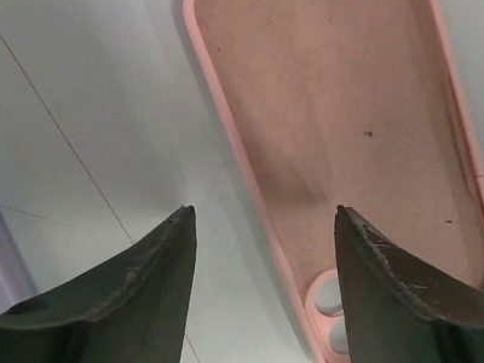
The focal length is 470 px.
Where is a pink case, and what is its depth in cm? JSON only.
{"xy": [351, 76], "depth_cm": 15.4}
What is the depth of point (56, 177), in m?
0.14
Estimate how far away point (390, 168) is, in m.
0.16
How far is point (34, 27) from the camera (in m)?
0.14
